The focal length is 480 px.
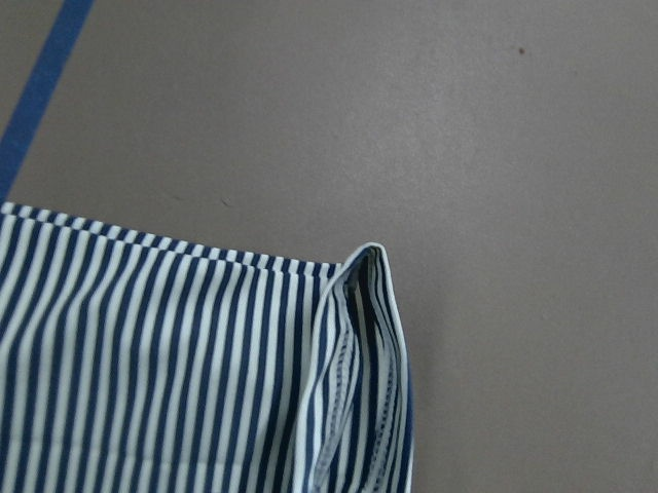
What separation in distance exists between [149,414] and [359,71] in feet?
0.526

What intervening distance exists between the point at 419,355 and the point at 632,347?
10.6cm

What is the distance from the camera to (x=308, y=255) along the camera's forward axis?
0.192 meters

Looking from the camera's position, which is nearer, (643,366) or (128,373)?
(128,373)

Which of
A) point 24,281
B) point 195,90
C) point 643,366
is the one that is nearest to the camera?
point 24,281

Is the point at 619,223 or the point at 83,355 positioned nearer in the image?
the point at 83,355

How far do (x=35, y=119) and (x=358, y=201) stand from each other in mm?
127

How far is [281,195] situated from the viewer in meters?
0.193

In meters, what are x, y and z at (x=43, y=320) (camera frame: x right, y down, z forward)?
(-0.097, 0.026, 0.160)

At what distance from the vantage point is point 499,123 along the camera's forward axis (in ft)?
0.724

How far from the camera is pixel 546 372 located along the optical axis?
0.682ft

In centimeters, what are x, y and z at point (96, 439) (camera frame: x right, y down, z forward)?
(-7.9, 6.6, 16.0)

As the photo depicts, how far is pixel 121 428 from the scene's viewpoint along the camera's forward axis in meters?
0.162

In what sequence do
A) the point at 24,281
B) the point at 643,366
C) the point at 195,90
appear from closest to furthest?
the point at 24,281
the point at 195,90
the point at 643,366

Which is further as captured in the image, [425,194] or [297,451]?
[425,194]

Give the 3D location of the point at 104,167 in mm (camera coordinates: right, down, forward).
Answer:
(-85, -29, 179)

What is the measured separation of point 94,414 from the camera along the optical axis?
0.160 metres

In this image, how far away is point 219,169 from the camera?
189 mm

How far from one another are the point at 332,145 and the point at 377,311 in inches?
2.86

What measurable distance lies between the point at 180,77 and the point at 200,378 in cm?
11.7

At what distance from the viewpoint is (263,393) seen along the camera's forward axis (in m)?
0.171

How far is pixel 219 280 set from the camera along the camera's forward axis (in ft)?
0.583

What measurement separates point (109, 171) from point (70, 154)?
0.015 m
